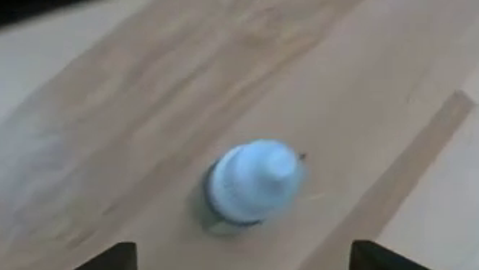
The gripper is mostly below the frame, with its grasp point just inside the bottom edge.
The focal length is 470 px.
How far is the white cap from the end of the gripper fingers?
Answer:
1.0 inches.
